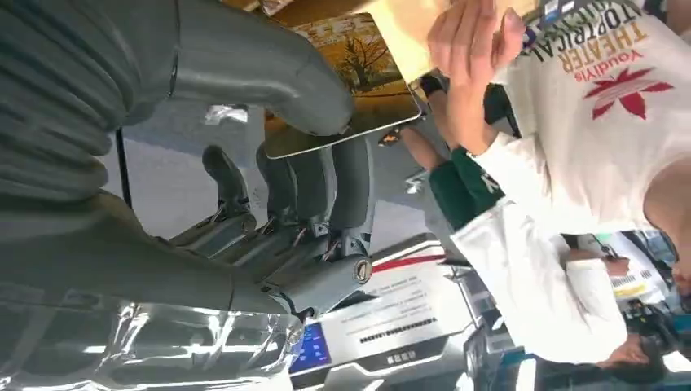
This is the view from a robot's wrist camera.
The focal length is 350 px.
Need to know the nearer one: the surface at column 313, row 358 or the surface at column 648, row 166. surface at column 648, row 166
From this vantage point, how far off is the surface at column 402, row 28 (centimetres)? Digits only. 45.3
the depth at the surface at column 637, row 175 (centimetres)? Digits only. 59.5
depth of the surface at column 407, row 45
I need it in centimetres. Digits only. 48.7
